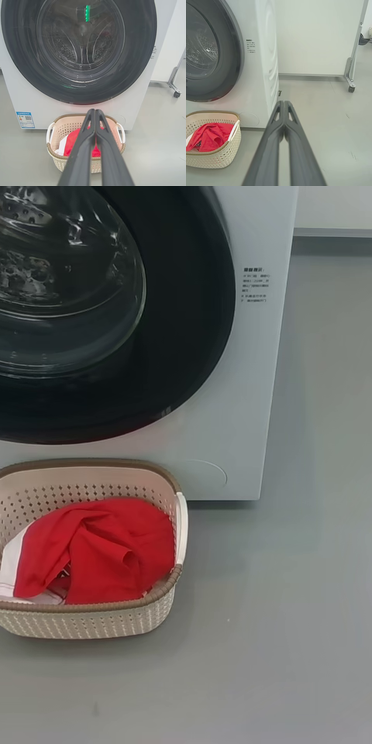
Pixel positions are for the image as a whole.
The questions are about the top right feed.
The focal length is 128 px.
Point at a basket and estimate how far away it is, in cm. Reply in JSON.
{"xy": [211, 159], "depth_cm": 47.9}
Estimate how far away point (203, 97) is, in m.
0.56
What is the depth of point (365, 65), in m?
1.49
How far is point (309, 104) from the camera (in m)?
0.91
